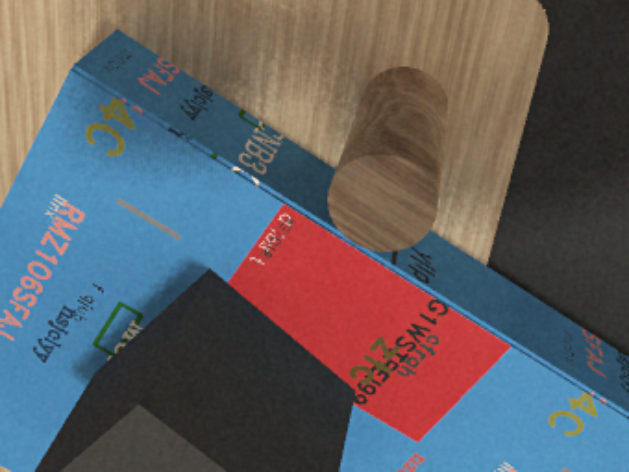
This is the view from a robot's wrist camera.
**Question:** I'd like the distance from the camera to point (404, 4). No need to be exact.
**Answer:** approx. 201 millimetres

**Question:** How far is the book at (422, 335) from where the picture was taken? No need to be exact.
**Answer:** approx. 215 millimetres

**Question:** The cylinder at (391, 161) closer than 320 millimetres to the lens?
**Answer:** yes

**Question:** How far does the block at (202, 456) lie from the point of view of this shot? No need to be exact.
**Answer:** approx. 178 millimetres

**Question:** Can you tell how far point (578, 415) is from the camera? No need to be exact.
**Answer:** approx. 219 millimetres

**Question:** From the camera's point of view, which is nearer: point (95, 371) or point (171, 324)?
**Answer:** point (171, 324)

